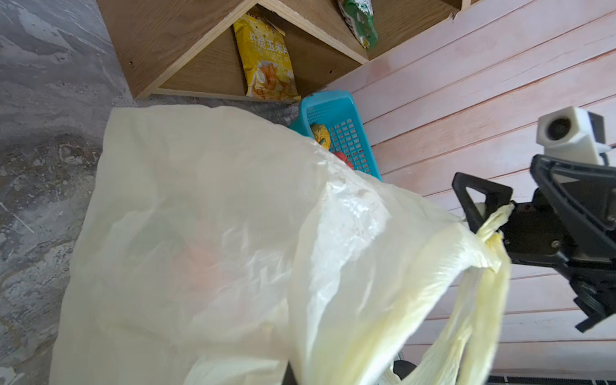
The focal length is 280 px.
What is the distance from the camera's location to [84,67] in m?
0.26

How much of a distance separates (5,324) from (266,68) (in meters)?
0.39

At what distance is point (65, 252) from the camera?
0.685 ft

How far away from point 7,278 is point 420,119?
24.77 inches

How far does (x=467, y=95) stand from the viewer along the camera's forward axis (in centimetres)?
54.7

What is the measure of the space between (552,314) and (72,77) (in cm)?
85.6

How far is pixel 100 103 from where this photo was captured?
0.850 ft

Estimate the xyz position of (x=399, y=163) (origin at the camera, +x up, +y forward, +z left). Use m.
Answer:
(0.060, 0.630, -0.207)

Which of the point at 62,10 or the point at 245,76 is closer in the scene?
the point at 62,10

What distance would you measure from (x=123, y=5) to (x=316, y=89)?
321 millimetres

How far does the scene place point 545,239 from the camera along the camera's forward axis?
243 millimetres

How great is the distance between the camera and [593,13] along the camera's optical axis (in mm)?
452

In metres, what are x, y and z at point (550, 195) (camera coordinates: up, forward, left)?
(-0.002, 0.203, -0.176)

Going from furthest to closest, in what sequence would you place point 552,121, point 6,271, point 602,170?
point 552,121, point 602,170, point 6,271

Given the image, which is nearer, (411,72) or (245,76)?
(245,76)

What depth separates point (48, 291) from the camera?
195 millimetres

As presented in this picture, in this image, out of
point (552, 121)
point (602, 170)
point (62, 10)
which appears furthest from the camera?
point (552, 121)

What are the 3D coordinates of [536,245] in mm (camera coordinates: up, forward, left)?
(-44, 248, -204)

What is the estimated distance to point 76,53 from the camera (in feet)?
0.83

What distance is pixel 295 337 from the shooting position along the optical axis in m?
0.09

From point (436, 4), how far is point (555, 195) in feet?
1.10

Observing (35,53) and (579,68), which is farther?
(579,68)

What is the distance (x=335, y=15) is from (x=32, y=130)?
13.16 inches
